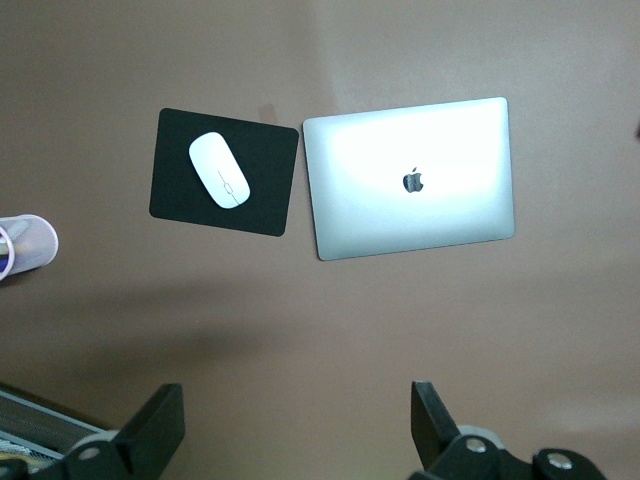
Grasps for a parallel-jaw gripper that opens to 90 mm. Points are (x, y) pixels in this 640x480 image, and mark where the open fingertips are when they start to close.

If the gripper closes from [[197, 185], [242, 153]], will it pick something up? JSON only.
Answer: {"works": true}

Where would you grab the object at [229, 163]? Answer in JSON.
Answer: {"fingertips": [[198, 183], [244, 159]]}

